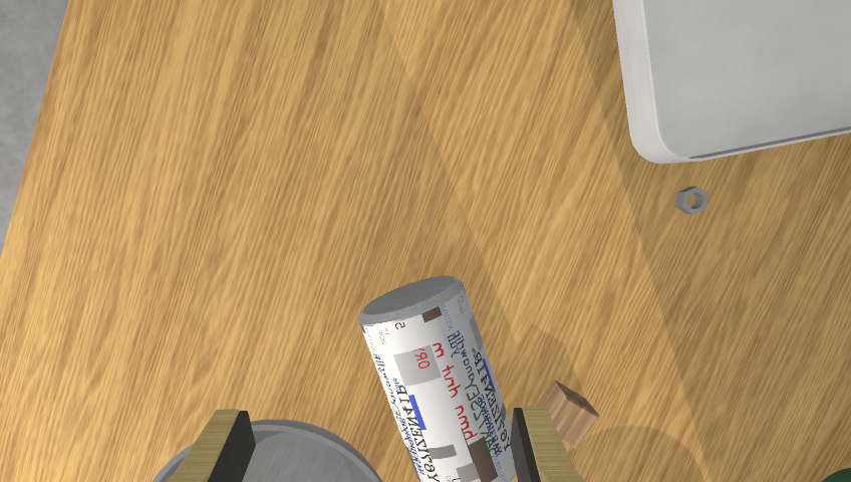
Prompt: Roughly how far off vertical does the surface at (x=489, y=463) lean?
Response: roughly 66 degrees

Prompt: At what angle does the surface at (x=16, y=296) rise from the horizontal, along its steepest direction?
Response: roughly 0 degrees

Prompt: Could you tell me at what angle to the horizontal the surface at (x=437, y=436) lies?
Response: roughly 15 degrees

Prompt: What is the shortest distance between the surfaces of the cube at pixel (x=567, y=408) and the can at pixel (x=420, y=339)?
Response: roughly 19 millimetres

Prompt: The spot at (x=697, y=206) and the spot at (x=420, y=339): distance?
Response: roughly 204 millimetres

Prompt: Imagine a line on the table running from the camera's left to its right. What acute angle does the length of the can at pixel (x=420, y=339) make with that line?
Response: roughly 71 degrees

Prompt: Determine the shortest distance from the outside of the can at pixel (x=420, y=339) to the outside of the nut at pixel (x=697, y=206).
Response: roughly 152 millimetres

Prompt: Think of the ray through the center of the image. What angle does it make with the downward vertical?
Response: roughly 7 degrees

